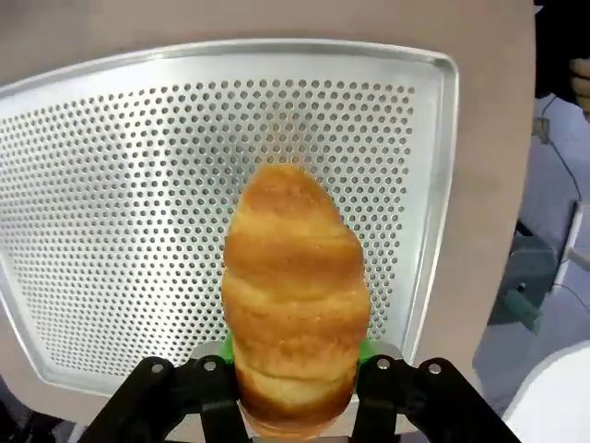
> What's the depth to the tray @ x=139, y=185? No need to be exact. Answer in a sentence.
The camera sees the tray @ x=139, y=185 at a depth of 215 mm.
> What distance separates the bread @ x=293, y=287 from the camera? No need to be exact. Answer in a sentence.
The estimated depth of the bread @ x=293, y=287 from the camera is 91 mm.
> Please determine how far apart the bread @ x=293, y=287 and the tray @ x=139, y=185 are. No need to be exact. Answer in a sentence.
The distance of the bread @ x=293, y=287 from the tray @ x=139, y=185 is about 172 mm.
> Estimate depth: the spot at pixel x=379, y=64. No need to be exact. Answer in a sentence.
The estimated depth of the spot at pixel x=379, y=64 from the camera is 193 mm.
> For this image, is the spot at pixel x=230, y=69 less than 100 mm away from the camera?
no
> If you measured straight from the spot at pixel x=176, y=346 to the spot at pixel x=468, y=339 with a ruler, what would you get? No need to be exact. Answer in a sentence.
distance from the spot at pixel x=176, y=346 to the spot at pixel x=468, y=339 is roughly 280 mm
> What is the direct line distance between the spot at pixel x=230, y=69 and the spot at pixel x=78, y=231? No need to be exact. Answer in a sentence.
The segment joining the spot at pixel x=230, y=69 and the spot at pixel x=78, y=231 has a length of 170 mm.
